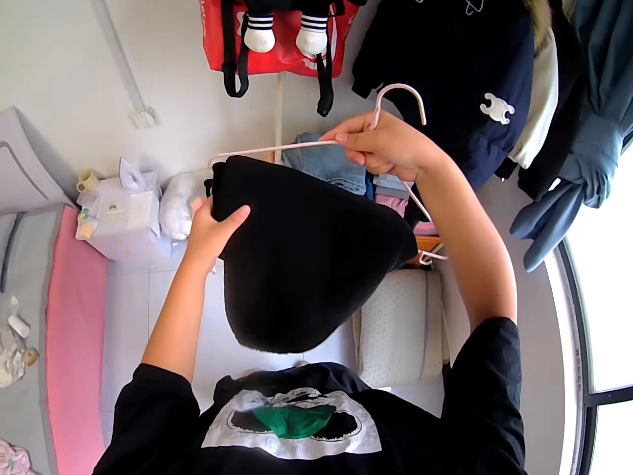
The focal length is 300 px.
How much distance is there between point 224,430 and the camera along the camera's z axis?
0.753 feet

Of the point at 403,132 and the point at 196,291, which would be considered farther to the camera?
the point at 196,291

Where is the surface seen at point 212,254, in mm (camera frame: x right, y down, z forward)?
(-141, 22, 390)

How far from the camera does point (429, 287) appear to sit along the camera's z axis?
4.779ft

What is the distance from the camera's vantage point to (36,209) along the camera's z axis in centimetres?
101.9

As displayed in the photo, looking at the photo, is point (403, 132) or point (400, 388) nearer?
point (403, 132)

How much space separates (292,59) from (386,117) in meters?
0.356

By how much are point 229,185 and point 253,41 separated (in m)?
0.293

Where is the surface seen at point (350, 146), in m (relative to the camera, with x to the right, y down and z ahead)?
(0.041, -0.102, 0.330)

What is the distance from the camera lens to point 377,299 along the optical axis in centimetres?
140.7

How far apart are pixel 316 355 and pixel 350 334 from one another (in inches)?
7.99

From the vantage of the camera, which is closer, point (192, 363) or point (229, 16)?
point (192, 363)

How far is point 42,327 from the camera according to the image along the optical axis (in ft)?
2.665

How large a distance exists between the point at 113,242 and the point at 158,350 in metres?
1.124

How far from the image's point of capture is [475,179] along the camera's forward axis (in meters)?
0.584

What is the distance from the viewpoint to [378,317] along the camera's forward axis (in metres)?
1.374

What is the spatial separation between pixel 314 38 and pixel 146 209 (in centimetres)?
105.5

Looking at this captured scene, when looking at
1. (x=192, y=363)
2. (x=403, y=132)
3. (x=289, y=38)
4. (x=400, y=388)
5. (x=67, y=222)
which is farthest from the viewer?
(x=400, y=388)

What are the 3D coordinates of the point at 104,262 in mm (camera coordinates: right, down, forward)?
(-1112, 128, 1299)

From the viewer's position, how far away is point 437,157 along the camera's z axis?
0.976 feet

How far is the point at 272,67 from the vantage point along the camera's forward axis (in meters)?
0.548

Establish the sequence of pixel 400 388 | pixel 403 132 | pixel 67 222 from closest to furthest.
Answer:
1. pixel 403 132
2. pixel 67 222
3. pixel 400 388

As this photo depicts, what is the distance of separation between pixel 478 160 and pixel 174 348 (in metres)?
0.647
